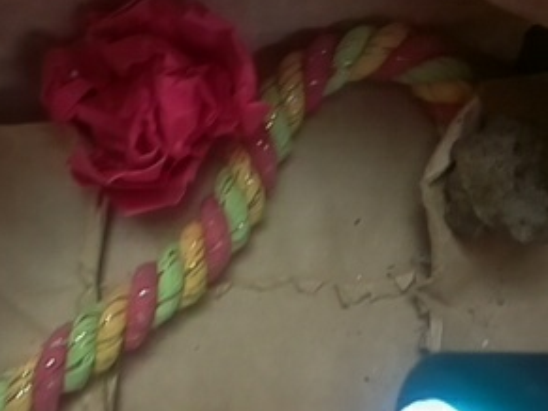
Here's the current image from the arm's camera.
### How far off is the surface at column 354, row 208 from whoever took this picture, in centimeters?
23 cm

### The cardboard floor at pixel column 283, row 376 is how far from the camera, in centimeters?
22 cm

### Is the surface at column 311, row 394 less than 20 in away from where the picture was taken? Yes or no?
yes

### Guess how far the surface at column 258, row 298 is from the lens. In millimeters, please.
219 mm

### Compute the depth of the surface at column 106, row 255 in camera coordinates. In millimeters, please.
209 mm

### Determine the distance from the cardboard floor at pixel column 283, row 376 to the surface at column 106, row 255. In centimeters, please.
7 cm

